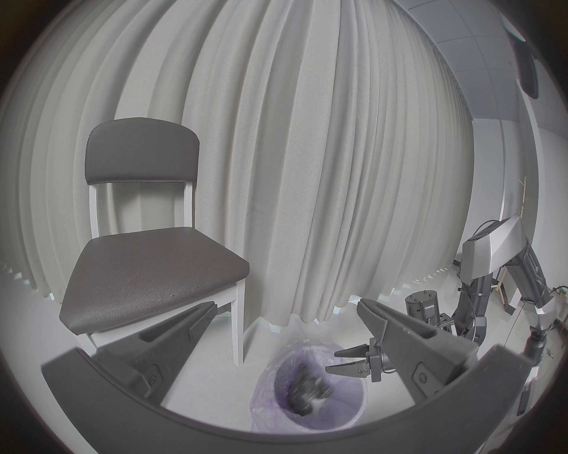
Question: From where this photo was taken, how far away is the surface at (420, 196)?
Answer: 29.7 in.

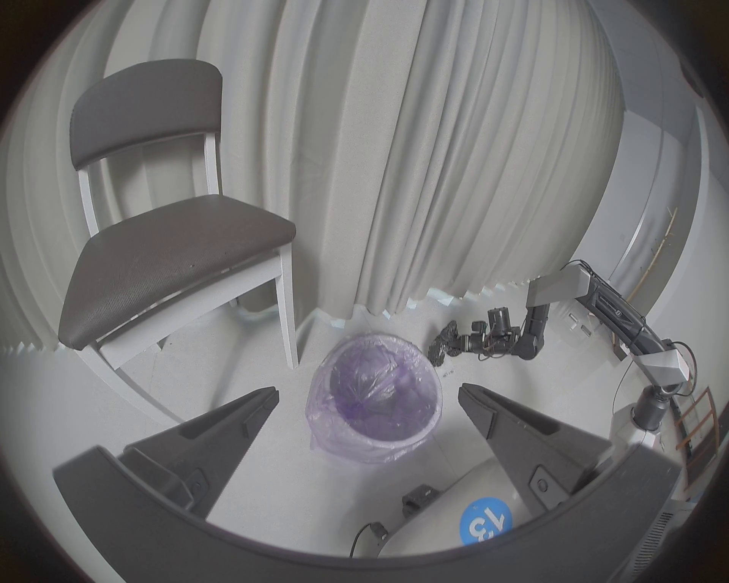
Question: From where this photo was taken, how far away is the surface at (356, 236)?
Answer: 21.5 in.

